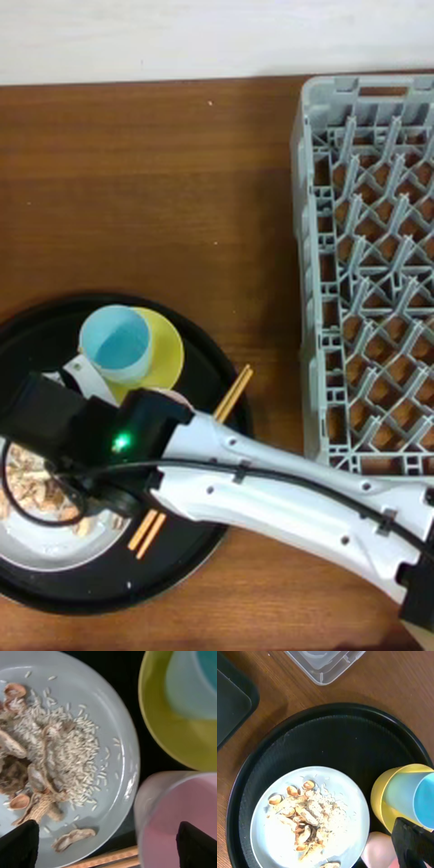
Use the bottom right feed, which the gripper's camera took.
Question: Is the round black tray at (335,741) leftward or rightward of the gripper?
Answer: right

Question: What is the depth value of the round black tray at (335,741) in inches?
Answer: 12.4

